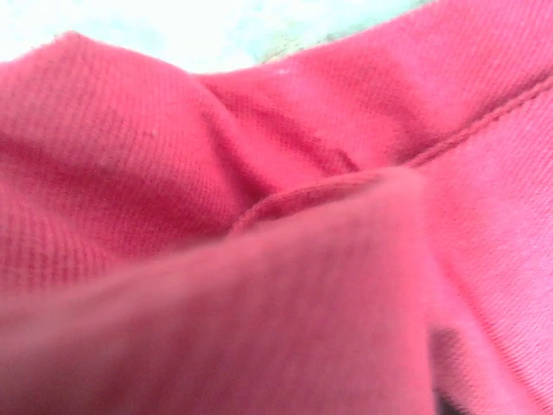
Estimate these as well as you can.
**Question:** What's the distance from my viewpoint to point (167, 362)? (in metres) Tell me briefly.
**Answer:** The z-distance from the camera to point (167, 362) is 0.066 m.

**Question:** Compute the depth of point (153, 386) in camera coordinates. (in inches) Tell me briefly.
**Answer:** The distance between the lens and point (153, 386) is 2.6 in.

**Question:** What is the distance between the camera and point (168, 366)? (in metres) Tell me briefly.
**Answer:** Point (168, 366) sits 0.065 m from the camera.

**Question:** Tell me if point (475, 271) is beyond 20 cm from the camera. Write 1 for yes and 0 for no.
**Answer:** 0

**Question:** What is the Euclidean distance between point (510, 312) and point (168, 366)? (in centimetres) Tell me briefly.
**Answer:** distance from point (510, 312) to point (168, 366) is roughly 9.2 cm

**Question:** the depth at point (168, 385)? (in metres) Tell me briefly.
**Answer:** The z-distance from the camera to point (168, 385) is 0.065 m.

